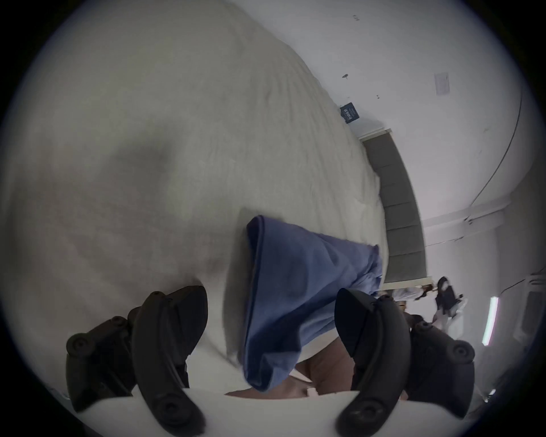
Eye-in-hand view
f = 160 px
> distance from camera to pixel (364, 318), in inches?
2.4
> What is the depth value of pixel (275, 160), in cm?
18.1
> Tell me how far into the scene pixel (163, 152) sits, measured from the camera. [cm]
8.7
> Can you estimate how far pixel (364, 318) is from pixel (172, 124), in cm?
17.3
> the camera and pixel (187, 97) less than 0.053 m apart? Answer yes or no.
no
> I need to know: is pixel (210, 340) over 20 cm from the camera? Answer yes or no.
no
